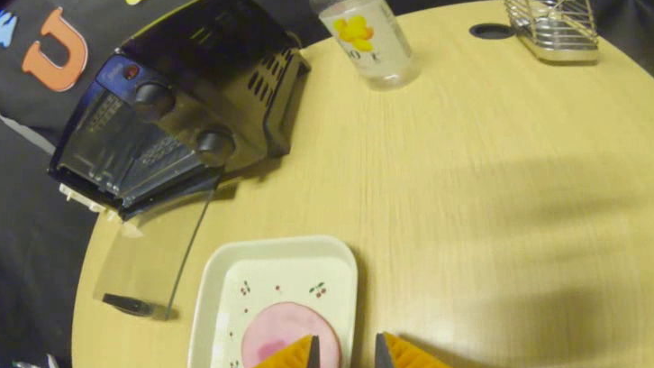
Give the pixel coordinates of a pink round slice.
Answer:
(285, 341)

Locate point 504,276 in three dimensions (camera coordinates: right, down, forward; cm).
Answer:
(10.0, 5.5, 13.0)

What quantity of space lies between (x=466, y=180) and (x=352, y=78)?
206mm

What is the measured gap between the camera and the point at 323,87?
0.332m

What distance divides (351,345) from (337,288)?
4.4cm

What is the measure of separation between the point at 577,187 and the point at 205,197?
32.7 cm

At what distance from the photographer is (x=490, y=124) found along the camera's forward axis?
19.4cm

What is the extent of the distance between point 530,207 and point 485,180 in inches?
1.46

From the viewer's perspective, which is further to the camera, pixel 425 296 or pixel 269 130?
pixel 269 130

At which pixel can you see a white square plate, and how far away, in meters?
(266,273), 0.203 meters

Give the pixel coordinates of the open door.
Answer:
[153,254]

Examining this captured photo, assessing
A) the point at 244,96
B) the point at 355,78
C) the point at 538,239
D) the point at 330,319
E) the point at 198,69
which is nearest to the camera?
the point at 538,239

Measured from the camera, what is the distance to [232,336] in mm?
183

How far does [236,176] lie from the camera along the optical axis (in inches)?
11.87

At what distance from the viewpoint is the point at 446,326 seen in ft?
0.415

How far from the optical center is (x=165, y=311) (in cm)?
23.9

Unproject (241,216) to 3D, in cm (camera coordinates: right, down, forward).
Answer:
(-7.9, 3.3, 25.7)

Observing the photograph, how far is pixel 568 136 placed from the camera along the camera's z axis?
0.503 feet

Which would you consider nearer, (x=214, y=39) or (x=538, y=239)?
(x=538, y=239)

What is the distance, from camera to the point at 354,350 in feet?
0.459
